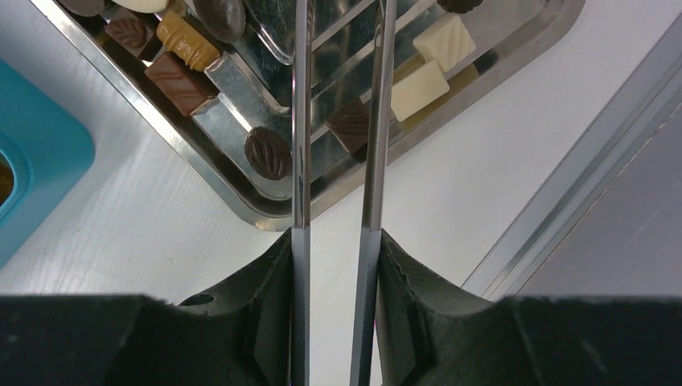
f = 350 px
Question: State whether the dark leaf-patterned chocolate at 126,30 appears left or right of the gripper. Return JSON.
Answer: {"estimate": "left"}

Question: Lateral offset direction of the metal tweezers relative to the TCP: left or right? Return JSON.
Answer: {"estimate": "left"}

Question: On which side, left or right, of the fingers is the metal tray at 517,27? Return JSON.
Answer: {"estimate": "right"}

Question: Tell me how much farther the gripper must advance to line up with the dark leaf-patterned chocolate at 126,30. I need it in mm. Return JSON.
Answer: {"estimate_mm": 104}

